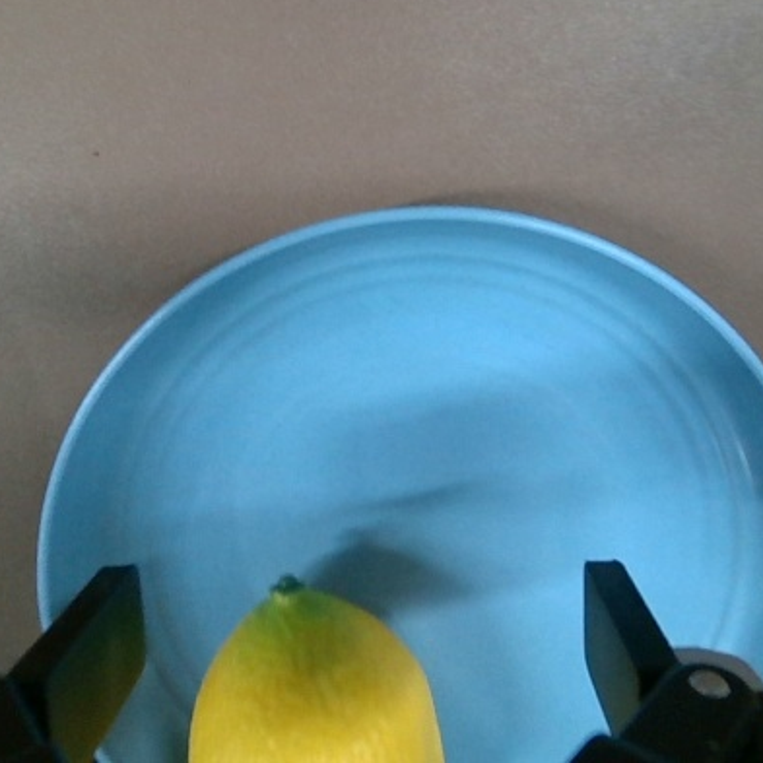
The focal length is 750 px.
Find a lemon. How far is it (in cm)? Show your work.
Location: (315, 686)
Edges: (208, 670), (422, 670)
Size in pixels = 422 - 208 = 214 px
True size: about 5.1 cm
Distance = focal length * true size / size in pixels = 750 * 5.1 / 214 = 17.9 cm
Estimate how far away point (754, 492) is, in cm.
19.3
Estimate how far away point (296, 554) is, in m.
0.207
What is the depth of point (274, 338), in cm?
19.3
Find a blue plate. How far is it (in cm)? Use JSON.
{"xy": [565, 395], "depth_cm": 19.8}
